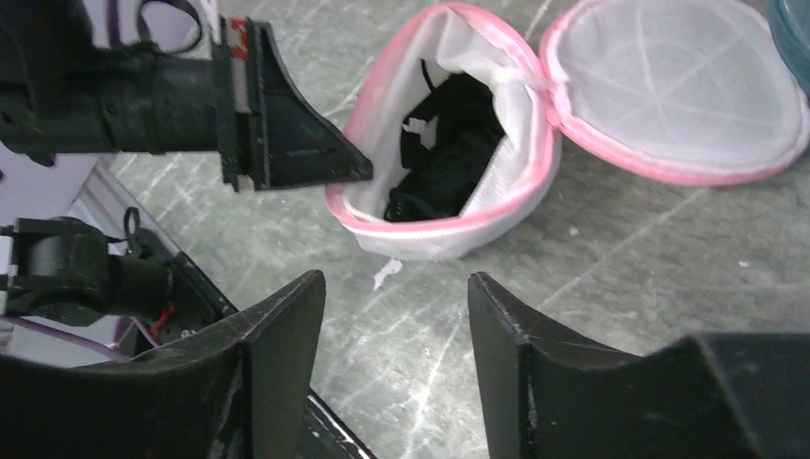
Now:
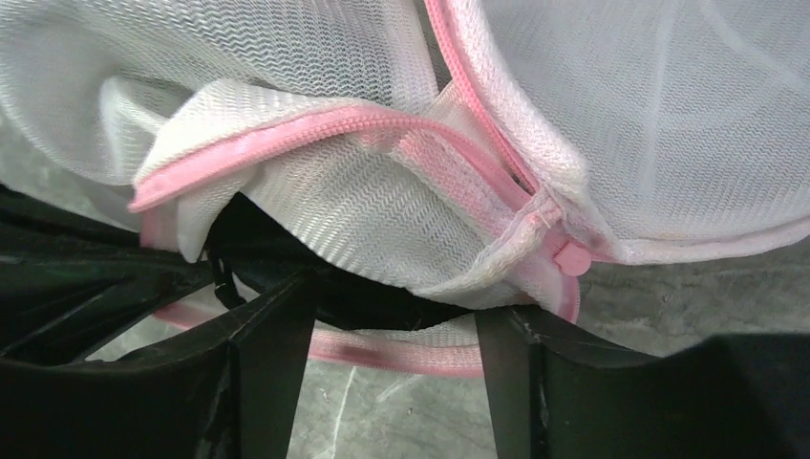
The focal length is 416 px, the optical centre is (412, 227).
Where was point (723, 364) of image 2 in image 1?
on the gripper
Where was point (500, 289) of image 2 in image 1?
moved
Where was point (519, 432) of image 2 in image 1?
on the gripper
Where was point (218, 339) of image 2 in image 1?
on the gripper
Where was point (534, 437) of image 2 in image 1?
on the gripper
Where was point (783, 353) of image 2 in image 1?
on the gripper
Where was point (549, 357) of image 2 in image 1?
on the gripper
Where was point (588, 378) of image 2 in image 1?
on the gripper
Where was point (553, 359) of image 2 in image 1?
on the gripper
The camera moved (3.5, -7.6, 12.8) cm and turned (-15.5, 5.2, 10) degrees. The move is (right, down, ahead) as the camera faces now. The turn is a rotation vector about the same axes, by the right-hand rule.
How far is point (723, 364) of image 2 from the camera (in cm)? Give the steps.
In image 1: it moves with the camera, so can't triangulate
Estimated depth ≈ 3.6 cm
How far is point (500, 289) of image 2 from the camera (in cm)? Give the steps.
In image 1: it moved, so can't triangulate
Estimated depth ≈ 10.4 cm
